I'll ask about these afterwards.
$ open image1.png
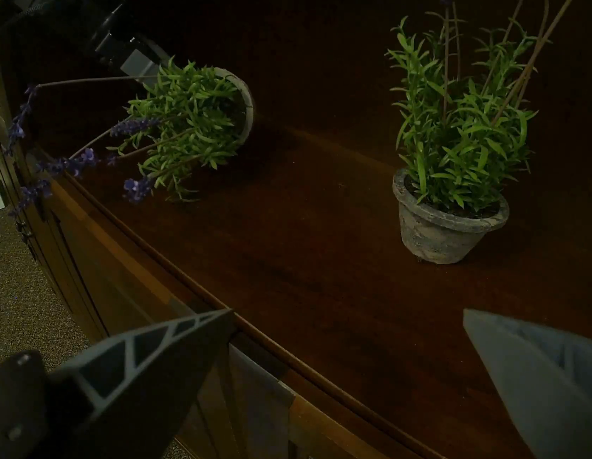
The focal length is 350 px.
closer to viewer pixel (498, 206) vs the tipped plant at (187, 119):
Pixel (498, 206)
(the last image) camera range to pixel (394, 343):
227 millimeters
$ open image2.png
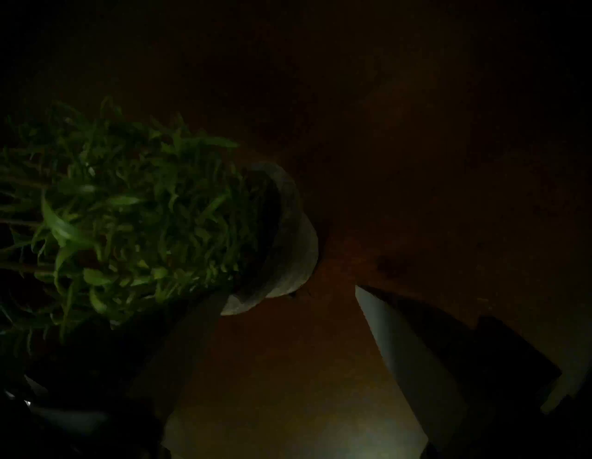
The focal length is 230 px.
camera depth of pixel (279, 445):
131 millimeters
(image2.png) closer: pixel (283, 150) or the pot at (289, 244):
The pot at (289, 244)
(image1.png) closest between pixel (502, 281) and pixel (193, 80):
Pixel (502, 281)
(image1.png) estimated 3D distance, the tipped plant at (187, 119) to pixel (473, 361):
314 millimeters
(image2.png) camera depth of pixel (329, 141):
191 millimeters
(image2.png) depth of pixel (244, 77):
159 millimeters
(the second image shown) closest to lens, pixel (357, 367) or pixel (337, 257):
Pixel (357, 367)
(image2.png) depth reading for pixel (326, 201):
173 millimeters
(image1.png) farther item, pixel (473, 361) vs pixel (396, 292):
Pixel (396, 292)
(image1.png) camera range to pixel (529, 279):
274 millimeters
